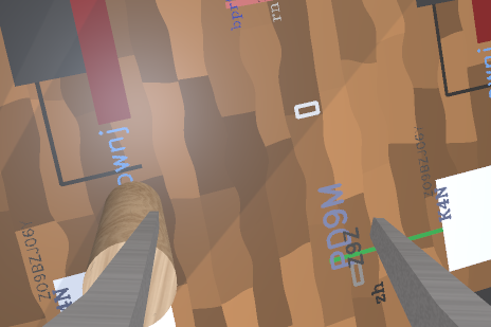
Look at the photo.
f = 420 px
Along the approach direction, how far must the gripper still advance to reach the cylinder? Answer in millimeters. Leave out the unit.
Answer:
17
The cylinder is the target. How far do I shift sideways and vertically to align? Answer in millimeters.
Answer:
48 left, 16 down
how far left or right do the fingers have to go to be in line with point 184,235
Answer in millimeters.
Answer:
29 left
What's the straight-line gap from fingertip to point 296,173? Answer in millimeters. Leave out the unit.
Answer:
113
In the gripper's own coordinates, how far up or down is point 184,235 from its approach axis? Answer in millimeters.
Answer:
68 down
